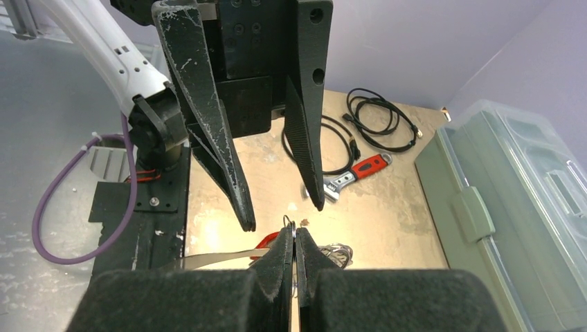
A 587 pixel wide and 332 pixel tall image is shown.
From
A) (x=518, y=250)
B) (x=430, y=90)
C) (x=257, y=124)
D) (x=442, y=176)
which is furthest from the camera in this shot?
(x=430, y=90)

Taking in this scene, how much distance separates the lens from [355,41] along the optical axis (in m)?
0.70

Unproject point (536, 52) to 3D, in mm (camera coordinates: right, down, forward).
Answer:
(565, -278, 706)

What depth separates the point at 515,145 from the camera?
51.6 centimetres

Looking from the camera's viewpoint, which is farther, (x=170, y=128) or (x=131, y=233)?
(x=131, y=233)

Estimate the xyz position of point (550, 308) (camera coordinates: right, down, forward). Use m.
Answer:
(0.360, 0.200, 0.424)

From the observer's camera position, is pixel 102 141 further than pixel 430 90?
No

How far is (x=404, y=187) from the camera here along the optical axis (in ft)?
2.22

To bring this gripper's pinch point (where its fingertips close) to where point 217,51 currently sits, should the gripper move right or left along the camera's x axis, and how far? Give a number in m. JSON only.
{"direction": "left", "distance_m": 0.045}

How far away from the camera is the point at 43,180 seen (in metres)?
0.43

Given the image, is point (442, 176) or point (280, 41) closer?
point (280, 41)

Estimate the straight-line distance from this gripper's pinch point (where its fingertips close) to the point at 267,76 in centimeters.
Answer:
11.0

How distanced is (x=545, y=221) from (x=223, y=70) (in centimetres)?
50.9

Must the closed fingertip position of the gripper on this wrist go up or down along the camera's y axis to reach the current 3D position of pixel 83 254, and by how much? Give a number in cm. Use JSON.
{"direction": "down", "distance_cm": 7.9}

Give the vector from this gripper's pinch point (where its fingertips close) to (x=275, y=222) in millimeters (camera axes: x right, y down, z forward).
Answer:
(-39, 57, 378)

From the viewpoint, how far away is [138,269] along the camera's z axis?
1.346 feet

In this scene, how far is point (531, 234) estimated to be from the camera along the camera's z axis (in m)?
0.46

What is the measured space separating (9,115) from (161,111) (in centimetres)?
28.3

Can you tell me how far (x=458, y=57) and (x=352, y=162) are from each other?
434 mm

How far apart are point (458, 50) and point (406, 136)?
25.7cm

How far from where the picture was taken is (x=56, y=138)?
472mm

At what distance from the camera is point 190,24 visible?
0.482 feet

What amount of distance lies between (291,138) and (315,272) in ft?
0.44

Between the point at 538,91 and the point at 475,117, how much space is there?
0.24m

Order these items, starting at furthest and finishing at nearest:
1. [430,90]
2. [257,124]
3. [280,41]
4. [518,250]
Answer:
1. [430,90]
2. [518,250]
3. [257,124]
4. [280,41]

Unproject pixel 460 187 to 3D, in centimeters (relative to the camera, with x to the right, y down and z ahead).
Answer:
(30.7, 3.4, 56.6)

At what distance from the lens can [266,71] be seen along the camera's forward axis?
0.637 feet
